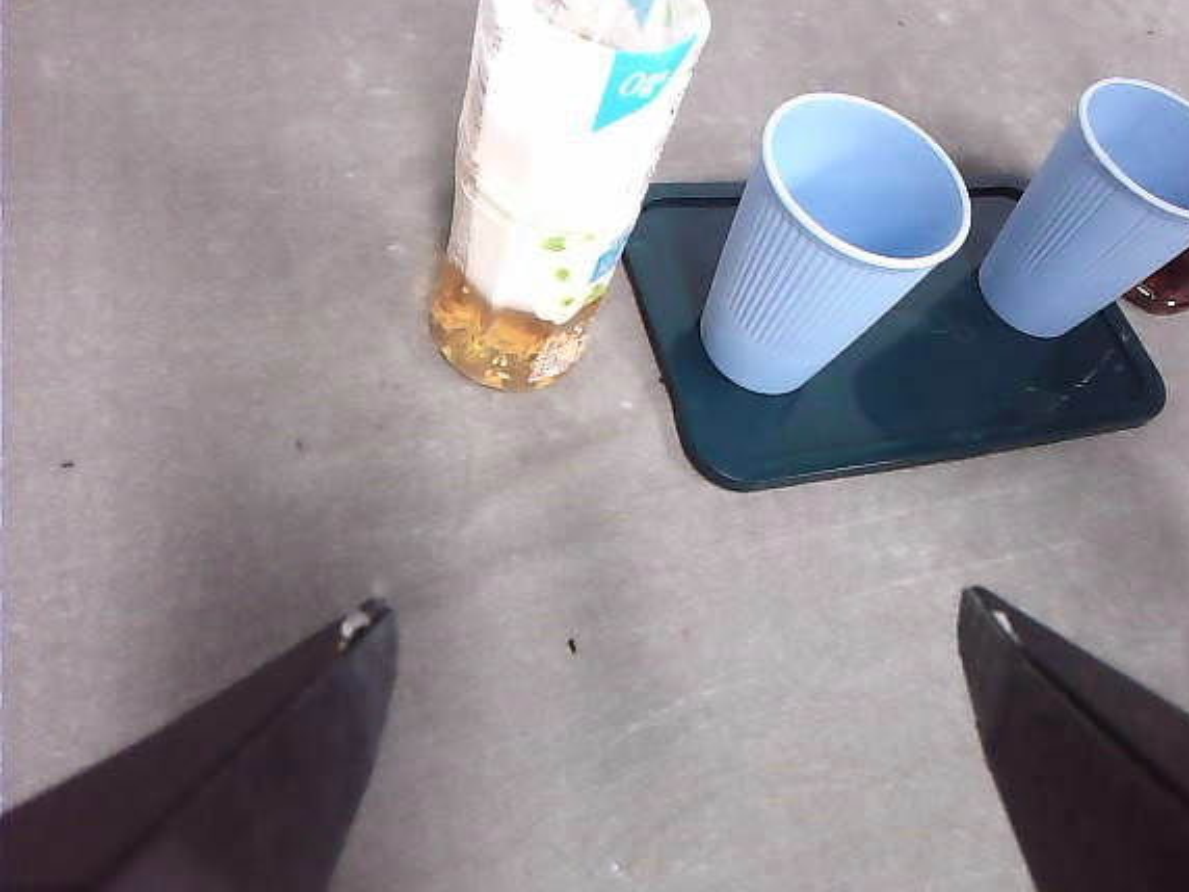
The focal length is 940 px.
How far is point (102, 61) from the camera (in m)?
0.40
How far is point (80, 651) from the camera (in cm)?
29.1
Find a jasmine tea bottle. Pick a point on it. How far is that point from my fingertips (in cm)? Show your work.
Where the fingertips would meet: pixel (688, 621), depth ≈ 12.3 cm
Jasmine tea bottle: pixel (564, 125), depth ≈ 25.8 cm
Ahead = object depth − fingertip depth = 25.8 − 12.3 = 13.5 cm
Right of the fingertips ≈ -3.3 cm
Down from the fingertips ≈ -10.3 cm
Distance = √(ahead² + right² + down²) = √(13.5² + (-3.3)² + (-10.3)²) = 17.3 cm
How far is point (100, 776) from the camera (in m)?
0.08
